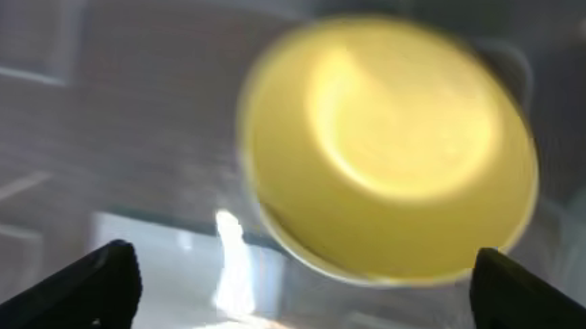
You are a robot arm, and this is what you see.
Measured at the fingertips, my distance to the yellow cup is 10.5 cm.
